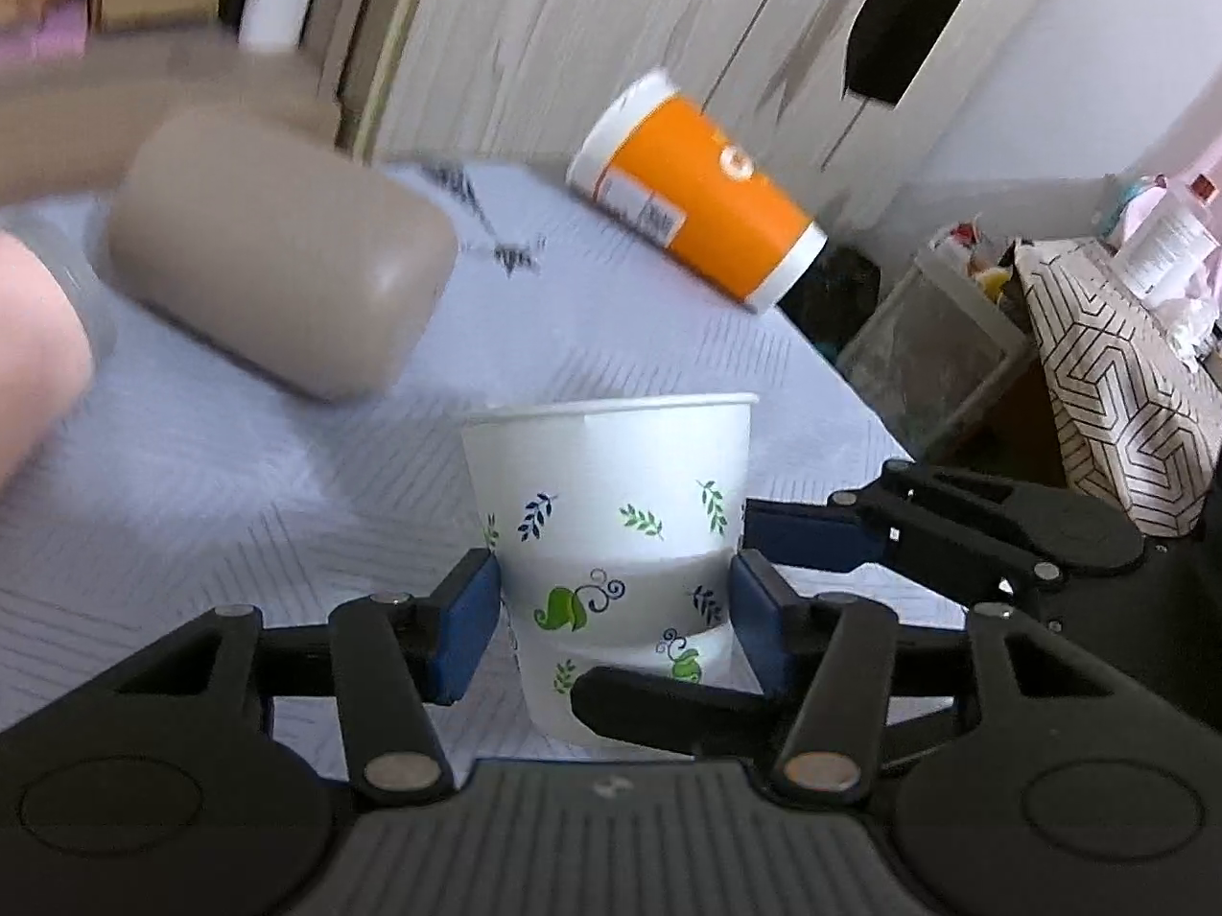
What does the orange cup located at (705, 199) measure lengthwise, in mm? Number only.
137
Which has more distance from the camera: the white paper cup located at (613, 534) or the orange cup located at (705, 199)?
orange cup
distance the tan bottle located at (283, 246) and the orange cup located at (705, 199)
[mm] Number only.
237
